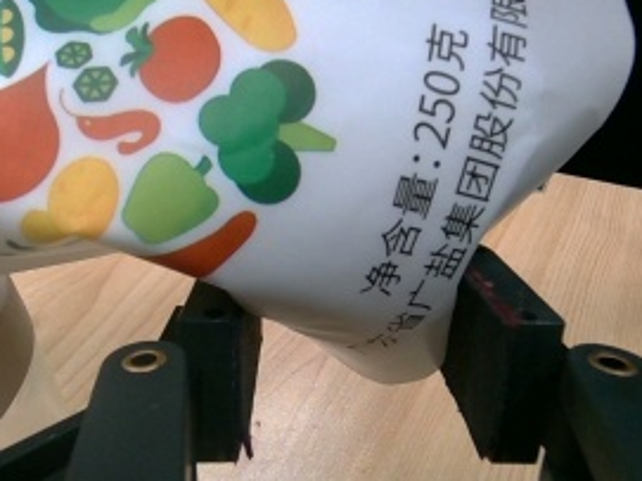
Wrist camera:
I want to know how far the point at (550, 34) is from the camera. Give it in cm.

6.8 cm, roughly.

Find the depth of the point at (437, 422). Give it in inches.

The depth is 7.4 in.

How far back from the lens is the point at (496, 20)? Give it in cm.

I'd say 6.6 cm.

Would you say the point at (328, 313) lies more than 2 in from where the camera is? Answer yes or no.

Yes.

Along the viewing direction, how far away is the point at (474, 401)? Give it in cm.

8.2 cm from the camera.

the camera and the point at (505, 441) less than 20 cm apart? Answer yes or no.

Yes.

